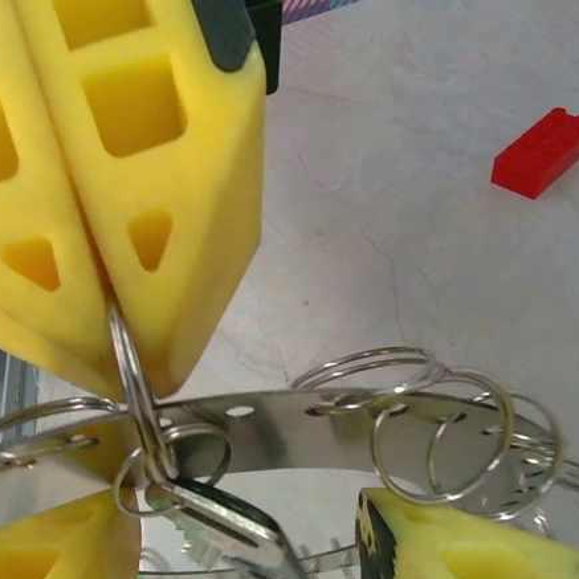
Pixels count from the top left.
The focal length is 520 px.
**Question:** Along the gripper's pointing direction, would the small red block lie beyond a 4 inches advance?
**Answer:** yes

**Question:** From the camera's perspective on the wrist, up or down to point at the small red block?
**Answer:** Direction: up.

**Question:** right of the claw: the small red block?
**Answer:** yes

